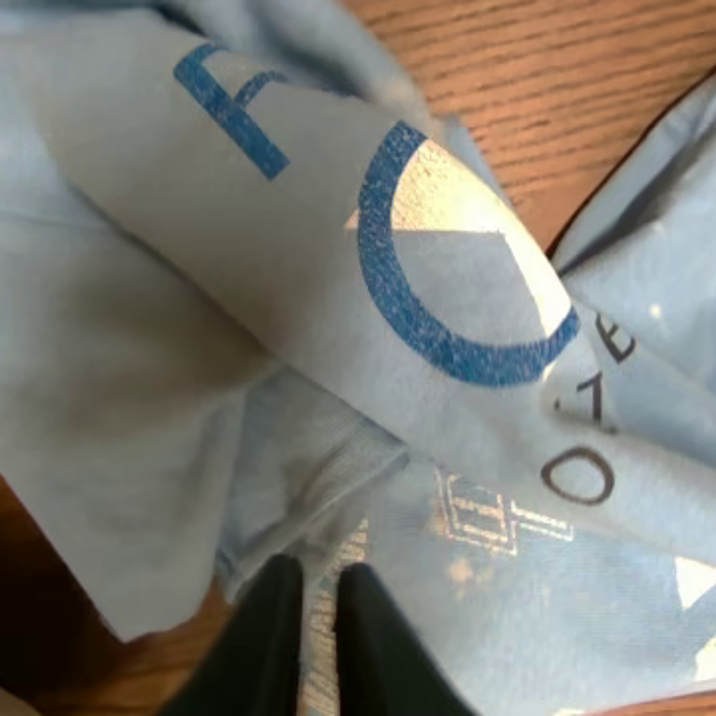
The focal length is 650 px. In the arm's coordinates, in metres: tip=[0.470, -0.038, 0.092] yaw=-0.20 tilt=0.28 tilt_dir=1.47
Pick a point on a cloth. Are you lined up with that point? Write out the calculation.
Cloth: at (665, 514)
Going straight down, the gripper lands at: (328, 439)
Gap right in the image ≈ 0.071 m
Gap up in the image ≈ -0.005 m
Image right, in the arm's axes = (cos(yaw), sin(yaw)) = (cos(-0.20), sin(-0.20)) = (0.980, -0.199)
Image up, in the arm's axes = (-sin(yaw), cos(yaw)) = (0.199, 0.980)
Move = gap right × image right + gap up × image up = 0.071 × (0.980, -0.199) + (-0.005) × (0.199, 0.980) = (0.069, -0.019) m
Target = tip + move = (0.470, -0.038) + (0.069, -0.019) = (0.539, -0.057) m
Length of the move = √(0.069² + (-0.019)²) = 0.072 m
Lined up (within 0.02 m)? 0.072 ≥ 0.02, so no
